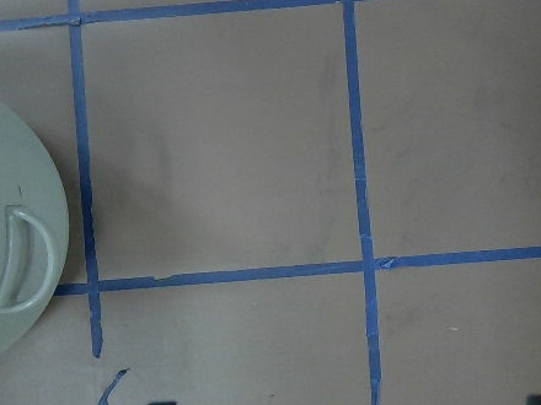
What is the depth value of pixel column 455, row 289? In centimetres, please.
around 49.3 cm
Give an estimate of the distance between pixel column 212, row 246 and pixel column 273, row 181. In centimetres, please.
around 7.9 cm
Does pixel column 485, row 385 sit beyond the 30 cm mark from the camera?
yes
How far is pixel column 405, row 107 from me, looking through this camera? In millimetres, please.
around 496 mm
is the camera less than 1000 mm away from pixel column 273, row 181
yes
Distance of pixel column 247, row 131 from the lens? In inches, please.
around 19.9 in
